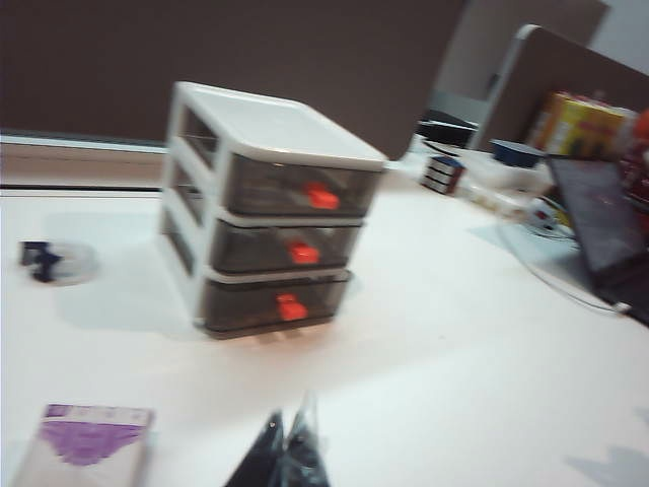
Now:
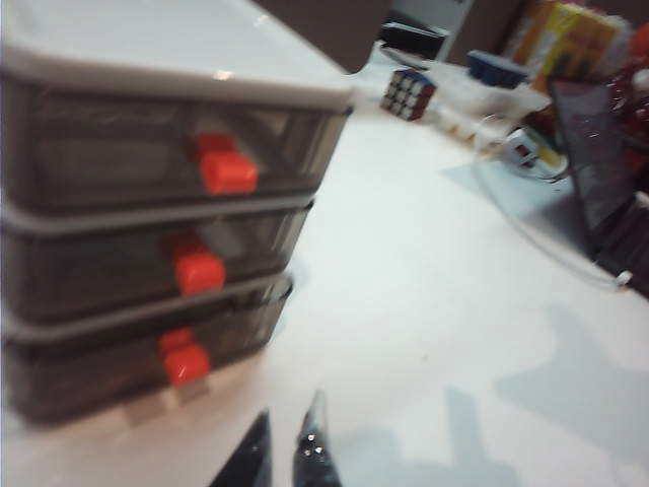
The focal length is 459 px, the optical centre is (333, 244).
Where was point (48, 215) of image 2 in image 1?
[240, 214]
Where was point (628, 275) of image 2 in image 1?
[624, 305]
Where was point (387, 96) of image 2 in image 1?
[426, 176]
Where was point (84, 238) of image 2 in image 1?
[251, 229]
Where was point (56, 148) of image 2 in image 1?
[248, 183]
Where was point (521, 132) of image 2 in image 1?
[540, 201]
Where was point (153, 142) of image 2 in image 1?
[286, 182]
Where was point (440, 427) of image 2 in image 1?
[449, 373]
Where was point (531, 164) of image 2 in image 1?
[552, 227]
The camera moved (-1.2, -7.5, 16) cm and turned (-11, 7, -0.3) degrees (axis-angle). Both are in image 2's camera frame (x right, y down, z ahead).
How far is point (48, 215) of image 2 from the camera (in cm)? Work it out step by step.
Match in image 1: (240, 214)
Lens distortion: small
Without the rotation = (240, 214) rotated by (11, -7, 0.3) degrees = (176, 120)
Shift in x = 176 - 48 = 128 px
Pixels from centre = 176 - 333 = -157 px
Depth = (focal length * move right - pixels from centre * move ahead) / shift = (459 * (-1.2) - (-157) * 16) / 128 = (-550.8 - (-2512)) / 128 = 1961.2 / 128 = 15.3 cm
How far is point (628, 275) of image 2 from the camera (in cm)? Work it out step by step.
Match in image 1: (624, 305)
Lens distortion: small
Without the rotation = (624, 305) rotated by (11, -7, 0.3) degrees = (549, 217)
Shift in x = 549 - 628 = -79 px
Pixels from centre = 549 - 333 = 216 px
Depth = (focal length * move right - pixels from centre * move ahead) / shift = (459 * (-1.2) - 216 * 16) / (-79) = (-550.8 - 3456) / (-79) = -4006.8 / (-79) = 50.7 cm
